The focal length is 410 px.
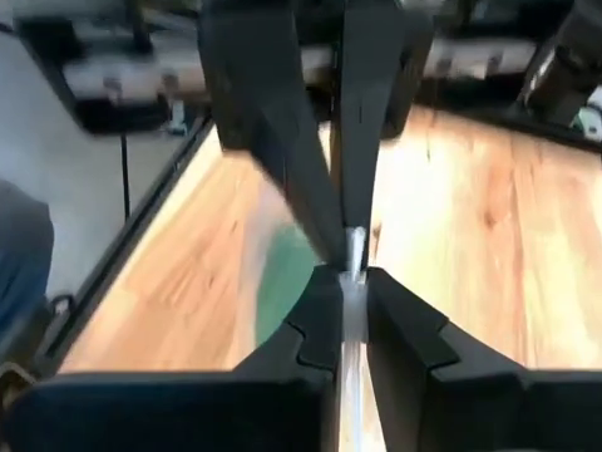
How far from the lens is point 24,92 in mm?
1514

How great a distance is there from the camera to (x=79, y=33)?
141 millimetres

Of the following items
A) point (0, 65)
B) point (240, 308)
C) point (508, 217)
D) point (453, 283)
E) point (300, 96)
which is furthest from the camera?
point (0, 65)

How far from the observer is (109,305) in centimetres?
28.7

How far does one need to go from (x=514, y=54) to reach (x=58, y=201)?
135.4 cm

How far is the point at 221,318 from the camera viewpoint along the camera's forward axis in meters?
0.291

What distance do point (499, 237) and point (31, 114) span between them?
5.280ft

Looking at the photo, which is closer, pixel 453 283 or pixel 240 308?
pixel 240 308

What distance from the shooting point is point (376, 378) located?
8.7 cm

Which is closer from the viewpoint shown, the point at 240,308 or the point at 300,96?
the point at 300,96

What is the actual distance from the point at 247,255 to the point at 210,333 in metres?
0.069

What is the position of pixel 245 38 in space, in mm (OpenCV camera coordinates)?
(-17, -56, 121)

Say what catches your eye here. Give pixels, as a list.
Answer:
- green roll [282,276]

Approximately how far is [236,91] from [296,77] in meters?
0.019

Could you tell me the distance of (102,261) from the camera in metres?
0.308

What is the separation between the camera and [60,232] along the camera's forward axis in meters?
1.182

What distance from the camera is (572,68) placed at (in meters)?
0.410

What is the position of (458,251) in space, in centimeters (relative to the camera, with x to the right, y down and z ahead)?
(13.8, 2.3, 35.3)
